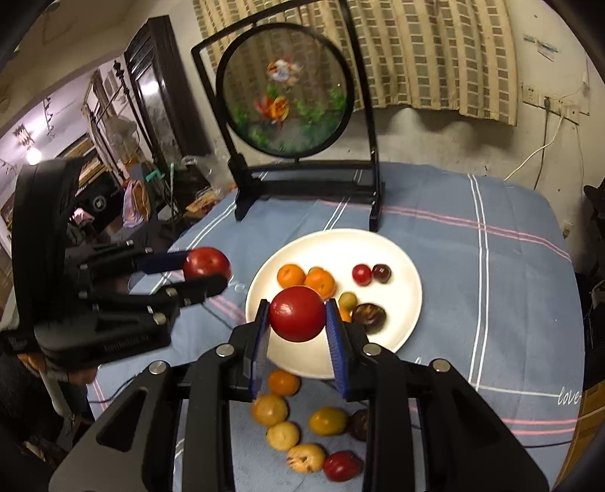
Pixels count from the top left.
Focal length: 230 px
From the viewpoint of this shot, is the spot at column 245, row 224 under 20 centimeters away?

No.

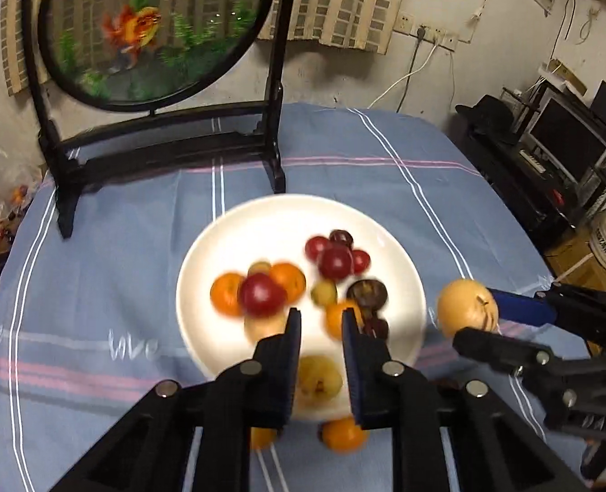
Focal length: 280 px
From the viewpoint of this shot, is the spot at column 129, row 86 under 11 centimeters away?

No.

